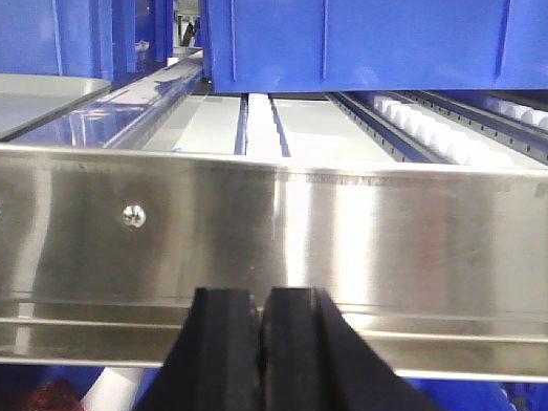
| the point at (20, 318) depth (centimeters) | 21.2 |
| the point at (354, 71)/the point at (363, 245) closer to camera | point at (363, 245) |
| the point at (134, 67) z distance from camera (centimeters) | 53.8 |
| range to the point at (220, 57) (centimeters) | 57.2 |
| range to the point at (96, 257) (centimeters) | 20.5 |
| the point at (517, 268) depth estimate (centimeters) | 21.6 |
